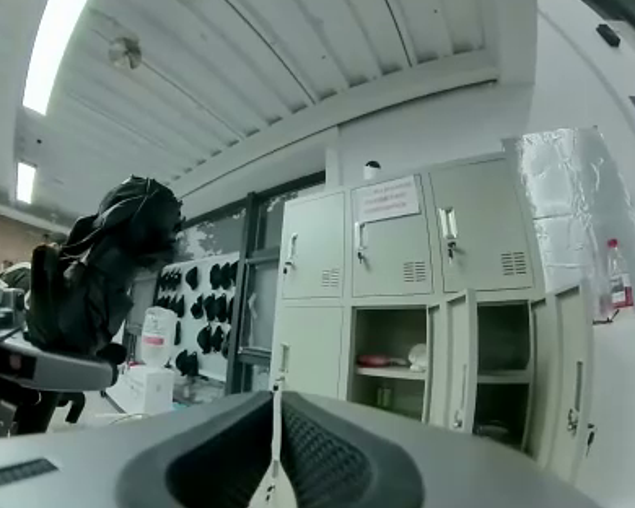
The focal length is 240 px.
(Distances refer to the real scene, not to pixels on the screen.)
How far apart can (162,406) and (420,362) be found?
2027 millimetres

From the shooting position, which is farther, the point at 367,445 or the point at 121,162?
the point at 121,162

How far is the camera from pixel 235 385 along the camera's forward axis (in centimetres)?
188.3

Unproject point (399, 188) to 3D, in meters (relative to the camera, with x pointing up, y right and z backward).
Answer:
(0.238, 0.300, -0.881)

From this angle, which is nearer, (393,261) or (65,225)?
(393,261)

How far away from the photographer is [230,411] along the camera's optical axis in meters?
0.079

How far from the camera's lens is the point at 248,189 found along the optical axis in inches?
96.26

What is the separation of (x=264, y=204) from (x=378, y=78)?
5.000 feet

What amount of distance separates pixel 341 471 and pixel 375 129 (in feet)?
6.038

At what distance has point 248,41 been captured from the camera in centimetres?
128.1

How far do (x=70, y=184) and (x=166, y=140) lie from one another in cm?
209.0

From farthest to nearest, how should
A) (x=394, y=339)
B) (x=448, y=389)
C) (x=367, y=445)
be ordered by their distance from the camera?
(x=394, y=339)
(x=448, y=389)
(x=367, y=445)

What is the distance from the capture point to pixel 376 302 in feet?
2.630

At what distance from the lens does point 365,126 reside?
165.7 centimetres

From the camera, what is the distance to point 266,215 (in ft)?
7.897

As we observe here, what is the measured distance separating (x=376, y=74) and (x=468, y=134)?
2.519ft

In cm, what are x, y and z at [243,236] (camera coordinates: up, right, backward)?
(17.1, -71.5, -231.6)

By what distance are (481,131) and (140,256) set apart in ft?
5.531

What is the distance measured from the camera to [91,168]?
2226mm

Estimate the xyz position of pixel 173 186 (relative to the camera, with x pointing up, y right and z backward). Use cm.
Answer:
(88.7, -179.4, -273.7)

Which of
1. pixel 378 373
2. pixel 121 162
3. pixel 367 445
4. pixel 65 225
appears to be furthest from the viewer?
pixel 65 225

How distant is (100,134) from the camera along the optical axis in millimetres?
1775
